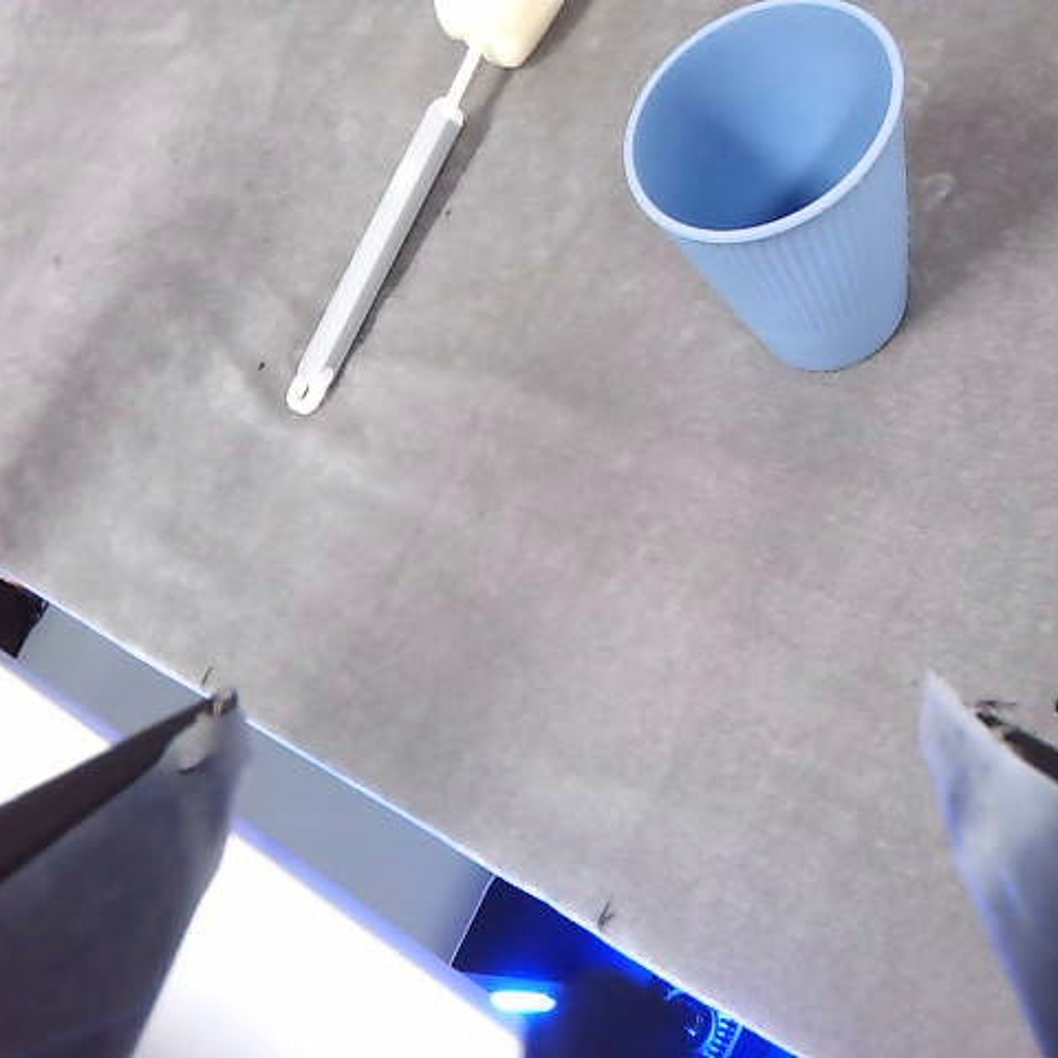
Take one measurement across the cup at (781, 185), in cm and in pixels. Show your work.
Physical size: about 8.1 cm
Edge pixels: (631, 185), (904, 185)
Size in pixels = 904 - 631 = 273 px
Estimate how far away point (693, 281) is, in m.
0.412
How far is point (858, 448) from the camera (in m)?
0.358
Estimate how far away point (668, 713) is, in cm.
35.5
